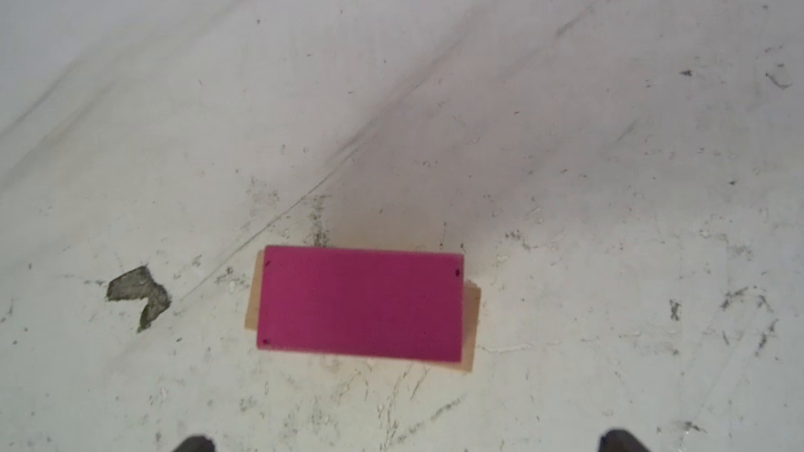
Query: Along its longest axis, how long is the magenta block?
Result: 2.3 inches
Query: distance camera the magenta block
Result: 5.3 inches
